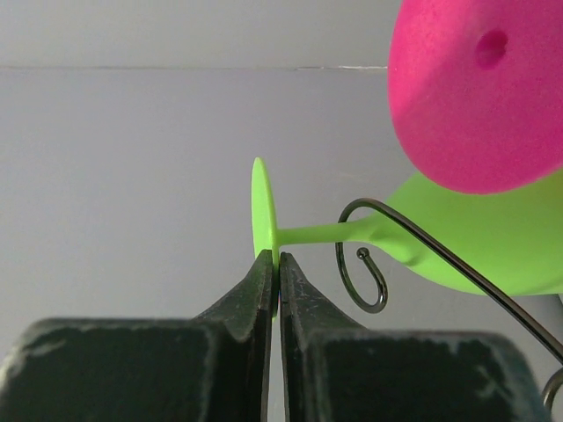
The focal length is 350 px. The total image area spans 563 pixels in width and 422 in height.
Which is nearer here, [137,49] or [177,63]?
[137,49]

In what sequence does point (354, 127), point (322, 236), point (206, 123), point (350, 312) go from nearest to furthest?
point (322, 236) < point (350, 312) < point (206, 123) < point (354, 127)

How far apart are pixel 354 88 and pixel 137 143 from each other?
0.29 metres

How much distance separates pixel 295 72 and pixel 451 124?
1.246ft

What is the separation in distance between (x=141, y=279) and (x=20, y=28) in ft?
0.84

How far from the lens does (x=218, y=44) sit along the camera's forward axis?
15.17 inches

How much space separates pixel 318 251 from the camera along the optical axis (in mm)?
363

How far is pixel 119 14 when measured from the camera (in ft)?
1.06

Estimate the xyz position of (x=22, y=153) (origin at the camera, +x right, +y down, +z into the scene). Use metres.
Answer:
(-0.244, -0.057, 0.322)

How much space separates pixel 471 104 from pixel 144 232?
296mm

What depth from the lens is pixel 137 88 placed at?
1.230ft

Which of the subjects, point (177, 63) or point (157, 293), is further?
point (177, 63)

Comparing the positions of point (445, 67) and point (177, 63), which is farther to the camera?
point (177, 63)

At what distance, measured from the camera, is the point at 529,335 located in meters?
0.39

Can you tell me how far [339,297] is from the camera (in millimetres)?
349

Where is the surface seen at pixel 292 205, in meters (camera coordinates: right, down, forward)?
(0.013, -0.009, 0.374)

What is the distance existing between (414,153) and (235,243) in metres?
0.25

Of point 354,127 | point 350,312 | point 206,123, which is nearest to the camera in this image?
point 350,312

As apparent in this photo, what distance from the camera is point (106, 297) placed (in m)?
0.30

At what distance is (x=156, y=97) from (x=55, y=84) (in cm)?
9.9

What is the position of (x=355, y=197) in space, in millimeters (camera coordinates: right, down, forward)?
(87, -19, 401)

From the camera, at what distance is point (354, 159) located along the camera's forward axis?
419mm

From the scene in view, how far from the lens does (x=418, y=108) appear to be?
11.1cm
